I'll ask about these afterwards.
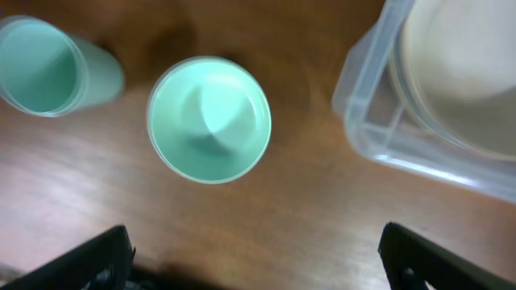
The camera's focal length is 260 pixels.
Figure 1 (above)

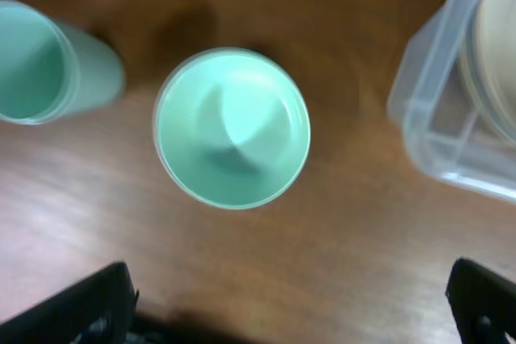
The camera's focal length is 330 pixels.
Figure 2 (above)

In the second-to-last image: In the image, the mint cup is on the left.
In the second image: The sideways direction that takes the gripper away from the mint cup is right.
